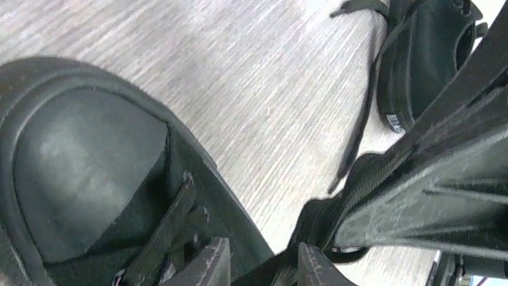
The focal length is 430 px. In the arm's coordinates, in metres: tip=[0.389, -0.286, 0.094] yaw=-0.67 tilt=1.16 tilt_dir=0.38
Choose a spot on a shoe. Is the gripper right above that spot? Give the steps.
Shoe: pixel (97, 200)
Where the gripper would land: (135, 239)
Error right in the image ≈ -0.044 m
Error up in the image ≈ 0.016 m
Image right, in the arm's axes = (cos(yaw), sin(yaw)) = (cos(-0.67), sin(-0.67)) = (0.784, -0.621)
Image up, in the arm's axes = (-sin(yaw), cos(yaw)) = (0.621, 0.784)
Move = error right · image right + error up · image up = -0.044 · (0.784, -0.621) + 0.016 · (0.621, 0.784) = (-0.025, 0.040) m
Target = tip + move = (0.389, -0.286) + (-0.025, 0.040) = (0.364, -0.246) m
Distance to move = √((-0.025)² + 0.040²) = 0.047 m
Lined up (within 0.02 m)? 0.047 ≥ 0.02, so no
